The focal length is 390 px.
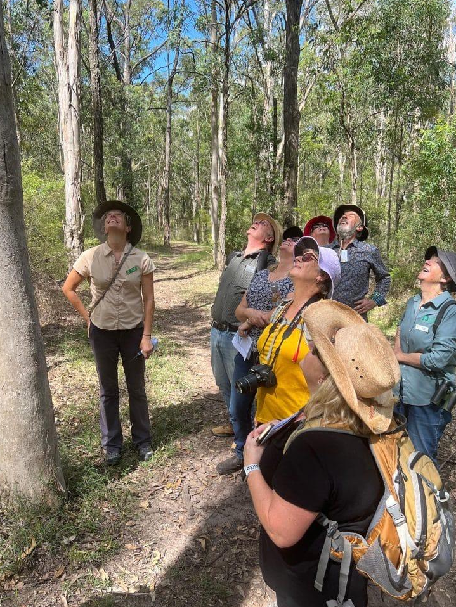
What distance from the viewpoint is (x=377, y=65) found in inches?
446

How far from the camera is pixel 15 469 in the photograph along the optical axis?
8.22 feet

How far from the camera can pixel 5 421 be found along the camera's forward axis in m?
2.44

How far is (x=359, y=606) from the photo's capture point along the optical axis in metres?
1.35

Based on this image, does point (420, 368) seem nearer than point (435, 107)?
Yes

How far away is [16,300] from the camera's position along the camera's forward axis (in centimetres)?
235

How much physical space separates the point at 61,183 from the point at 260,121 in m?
9.95

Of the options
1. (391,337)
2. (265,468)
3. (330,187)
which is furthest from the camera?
(330,187)

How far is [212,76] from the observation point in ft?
41.0

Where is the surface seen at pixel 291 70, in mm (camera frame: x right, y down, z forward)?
(1288, -4743, 8067)

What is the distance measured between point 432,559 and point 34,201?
8.35m

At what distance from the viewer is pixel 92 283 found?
318cm

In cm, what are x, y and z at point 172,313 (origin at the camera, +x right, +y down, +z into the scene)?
(-135, 24, 965)

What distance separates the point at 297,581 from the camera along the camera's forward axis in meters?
1.39

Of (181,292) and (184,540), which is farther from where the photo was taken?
(181,292)

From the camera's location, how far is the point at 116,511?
9.32 feet

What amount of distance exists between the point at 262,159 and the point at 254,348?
17.5 m

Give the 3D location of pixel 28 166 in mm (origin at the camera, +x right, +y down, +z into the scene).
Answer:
(-4920, -3392, 9772)

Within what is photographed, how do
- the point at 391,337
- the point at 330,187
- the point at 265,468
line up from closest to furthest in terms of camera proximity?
the point at 265,468, the point at 391,337, the point at 330,187

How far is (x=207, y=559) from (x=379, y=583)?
1.75 metres

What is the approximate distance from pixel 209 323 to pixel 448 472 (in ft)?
19.0

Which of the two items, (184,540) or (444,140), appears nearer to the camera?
(184,540)

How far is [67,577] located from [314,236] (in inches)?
135
